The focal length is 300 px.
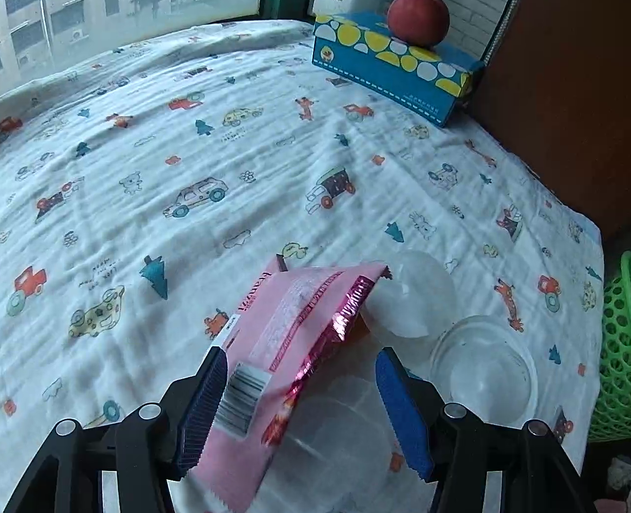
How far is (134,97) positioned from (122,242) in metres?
0.233

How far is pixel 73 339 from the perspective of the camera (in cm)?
14.1

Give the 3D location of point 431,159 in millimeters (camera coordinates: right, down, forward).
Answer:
(127, -106, 303)

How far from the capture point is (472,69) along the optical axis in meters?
0.306

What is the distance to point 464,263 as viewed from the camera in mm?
231

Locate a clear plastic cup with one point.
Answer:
(339, 439)

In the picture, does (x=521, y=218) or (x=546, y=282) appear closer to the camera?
(x=546, y=282)

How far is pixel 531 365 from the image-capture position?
0.187 meters

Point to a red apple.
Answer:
(418, 17)

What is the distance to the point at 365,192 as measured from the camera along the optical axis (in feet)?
0.826

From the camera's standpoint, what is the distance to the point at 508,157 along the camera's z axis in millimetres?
345

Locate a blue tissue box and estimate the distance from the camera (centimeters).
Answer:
(398, 64), 31.9 centimeters

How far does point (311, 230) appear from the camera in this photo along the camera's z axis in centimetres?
22.0

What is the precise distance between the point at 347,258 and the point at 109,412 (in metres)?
0.184

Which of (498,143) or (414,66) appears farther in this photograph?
(498,143)

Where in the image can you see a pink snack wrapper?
[290,335]

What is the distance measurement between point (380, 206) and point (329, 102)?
169mm

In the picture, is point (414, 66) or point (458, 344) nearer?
point (458, 344)

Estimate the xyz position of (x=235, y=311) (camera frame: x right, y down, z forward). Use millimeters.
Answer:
(-45, 31, 163)

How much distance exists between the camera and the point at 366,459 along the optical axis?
14.1 centimetres

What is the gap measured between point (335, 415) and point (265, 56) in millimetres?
478
